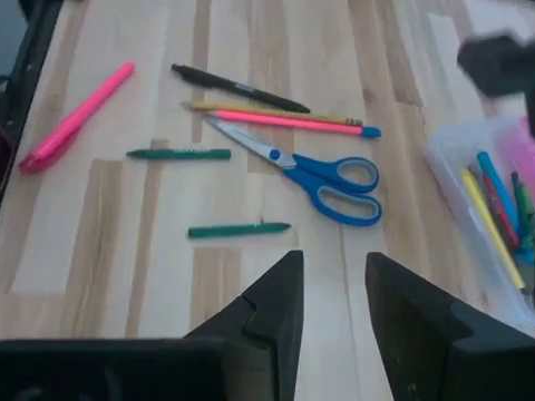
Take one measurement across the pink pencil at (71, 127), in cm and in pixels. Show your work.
Physical span ≈ 13.7 cm
Edge pixels: (26, 173), (134, 65)
Apparent span = √((134 − 26)² + (173 − 65)²) = 153 px
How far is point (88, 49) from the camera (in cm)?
34.5
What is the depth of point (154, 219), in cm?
29.7
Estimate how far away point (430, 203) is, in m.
0.388
